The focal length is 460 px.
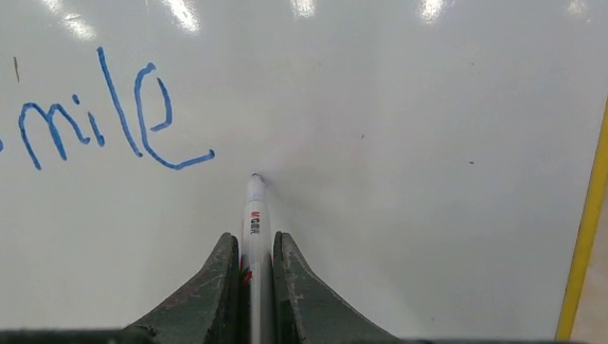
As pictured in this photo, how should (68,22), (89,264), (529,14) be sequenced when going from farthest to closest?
(89,264)
(68,22)
(529,14)

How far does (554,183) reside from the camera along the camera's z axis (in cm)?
18.7

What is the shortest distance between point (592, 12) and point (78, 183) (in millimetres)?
225

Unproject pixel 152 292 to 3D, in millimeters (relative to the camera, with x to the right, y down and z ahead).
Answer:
(-82, 65, 242)

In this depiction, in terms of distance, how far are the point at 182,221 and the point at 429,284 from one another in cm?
12.0

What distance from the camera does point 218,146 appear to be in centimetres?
20.1

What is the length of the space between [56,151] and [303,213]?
0.123m

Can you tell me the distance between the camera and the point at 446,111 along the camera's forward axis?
0.181m

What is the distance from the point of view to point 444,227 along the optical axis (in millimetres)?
201

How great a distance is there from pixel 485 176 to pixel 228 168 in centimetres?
10.8

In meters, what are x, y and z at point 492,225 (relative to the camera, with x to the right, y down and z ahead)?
(0.079, 0.023, 0.197)

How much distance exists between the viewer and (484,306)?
0.214m

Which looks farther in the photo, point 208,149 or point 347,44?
point 208,149

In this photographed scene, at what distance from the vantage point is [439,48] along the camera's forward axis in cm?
17.2

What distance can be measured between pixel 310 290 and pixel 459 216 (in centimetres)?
12.1

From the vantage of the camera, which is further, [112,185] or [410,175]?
[112,185]

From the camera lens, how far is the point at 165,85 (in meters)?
0.193

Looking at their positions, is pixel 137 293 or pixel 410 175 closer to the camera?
pixel 410 175

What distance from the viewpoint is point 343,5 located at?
171 mm

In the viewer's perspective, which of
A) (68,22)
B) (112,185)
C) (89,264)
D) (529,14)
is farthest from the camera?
(89,264)

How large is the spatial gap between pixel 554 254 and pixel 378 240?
0.073 m

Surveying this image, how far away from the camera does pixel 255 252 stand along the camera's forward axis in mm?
132

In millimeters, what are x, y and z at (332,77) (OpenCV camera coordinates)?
(11, -37, 183)
